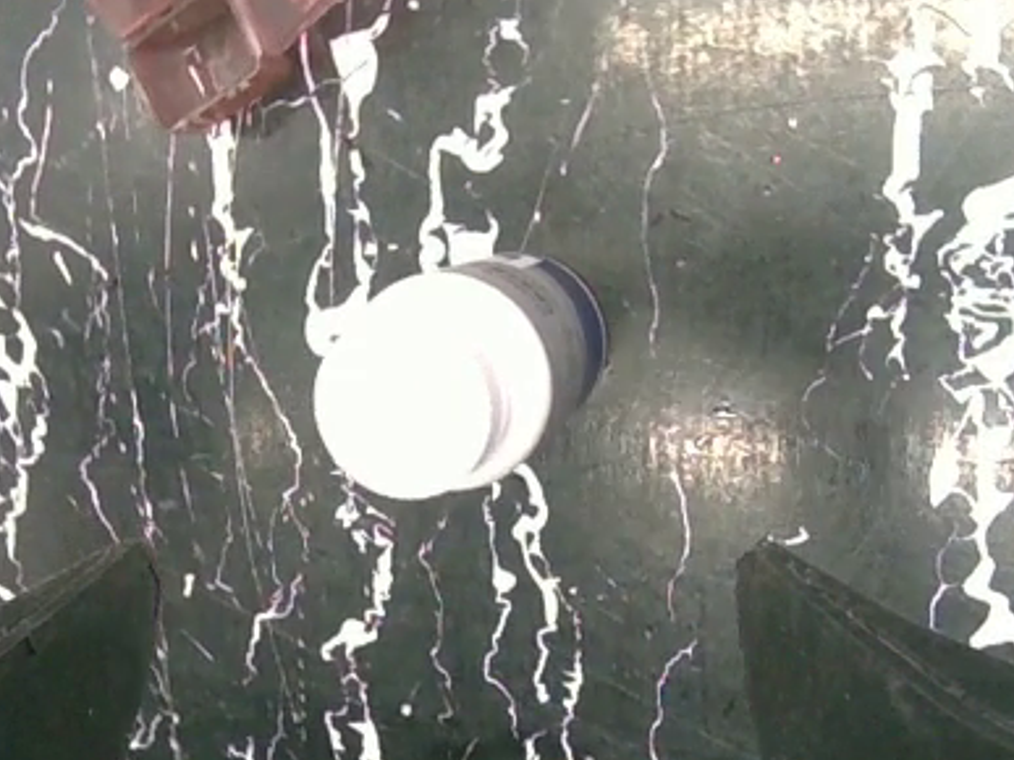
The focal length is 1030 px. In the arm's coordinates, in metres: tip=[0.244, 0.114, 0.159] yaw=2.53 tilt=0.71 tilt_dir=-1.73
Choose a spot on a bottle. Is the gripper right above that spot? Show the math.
Bottle: at (446, 381)
Where the gripper would land: (637, 388)
Error right in the picture ≈ -0.022 m
Error up in the picture ≈ 0.016 m
Picture right, in the arm's axes = (cos(yaw), sin(yaw)) = (cos(2.53), sin(2.53)) = (-0.819, 0.574)
Picture up, in the arm's axes = (-sin(yaw), cos(yaw)) = (-0.574, -0.819)
Move = error right × picture right + error up × picture up = -0.022 × (-0.819, 0.574) + 0.016 × (-0.574, -0.819) = (0.009, -0.026) m
Goal = tip + move = (0.244, 0.114) + (0.009, -0.026) = (0.253, 0.088) m
Distance to move = √(0.009² + (-0.026)²) = 0.028 m
Lined up (within 0.02 m)? 0.028 ≥ 0.02, so no
